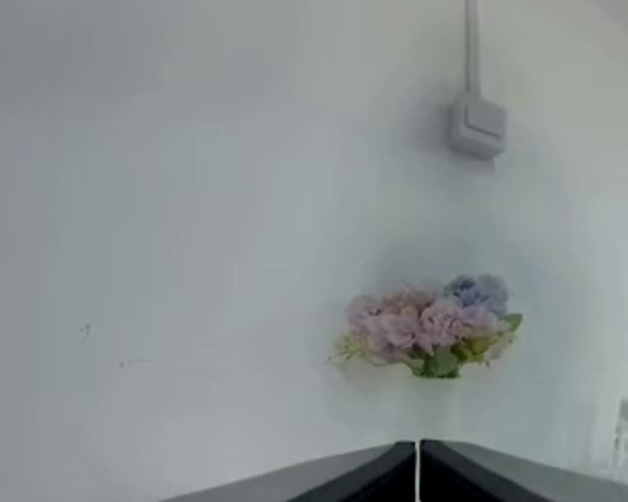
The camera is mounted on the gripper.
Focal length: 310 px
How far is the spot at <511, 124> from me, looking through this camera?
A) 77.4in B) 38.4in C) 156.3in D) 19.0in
D
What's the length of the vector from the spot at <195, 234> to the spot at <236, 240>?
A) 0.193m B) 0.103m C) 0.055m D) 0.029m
C
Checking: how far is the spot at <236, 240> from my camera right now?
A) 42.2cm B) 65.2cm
A
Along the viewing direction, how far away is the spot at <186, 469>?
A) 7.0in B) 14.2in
B
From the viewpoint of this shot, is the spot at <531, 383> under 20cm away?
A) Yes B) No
B
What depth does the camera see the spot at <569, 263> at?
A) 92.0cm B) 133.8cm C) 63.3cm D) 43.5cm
D
